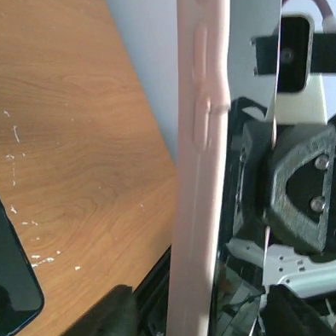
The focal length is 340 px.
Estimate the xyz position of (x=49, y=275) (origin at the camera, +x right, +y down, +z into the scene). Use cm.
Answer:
(-12.2, 11.1, 35.2)

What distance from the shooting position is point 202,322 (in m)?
0.081

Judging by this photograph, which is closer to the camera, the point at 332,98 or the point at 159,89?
the point at 332,98

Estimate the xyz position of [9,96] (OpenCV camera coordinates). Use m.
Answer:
(-0.179, -0.080, 0.396)

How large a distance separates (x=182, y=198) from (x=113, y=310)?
3.1cm

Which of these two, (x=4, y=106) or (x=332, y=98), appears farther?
(x=332, y=98)

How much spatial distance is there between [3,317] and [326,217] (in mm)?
263

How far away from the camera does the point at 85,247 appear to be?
0.415 m

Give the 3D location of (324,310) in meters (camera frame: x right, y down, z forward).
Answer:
(0.374, 0.342, 0.751)

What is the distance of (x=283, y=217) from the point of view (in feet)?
0.406

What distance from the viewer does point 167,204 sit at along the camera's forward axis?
676mm

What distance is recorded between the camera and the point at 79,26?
0.608 m

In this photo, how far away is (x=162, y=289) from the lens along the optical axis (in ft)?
1.720

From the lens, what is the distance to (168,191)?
0.704 metres

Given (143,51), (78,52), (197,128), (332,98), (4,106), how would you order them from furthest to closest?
1. (143,51)
2. (332,98)
3. (78,52)
4. (4,106)
5. (197,128)

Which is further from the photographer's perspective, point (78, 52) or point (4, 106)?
point (78, 52)

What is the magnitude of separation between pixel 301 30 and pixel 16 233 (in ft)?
0.954

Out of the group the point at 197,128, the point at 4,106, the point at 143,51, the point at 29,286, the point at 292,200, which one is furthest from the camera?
the point at 143,51

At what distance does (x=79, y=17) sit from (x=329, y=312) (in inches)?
32.67

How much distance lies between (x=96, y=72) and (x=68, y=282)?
1.232 feet

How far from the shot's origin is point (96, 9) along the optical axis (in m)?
0.706

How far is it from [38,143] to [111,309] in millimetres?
367

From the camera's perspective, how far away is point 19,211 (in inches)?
13.70
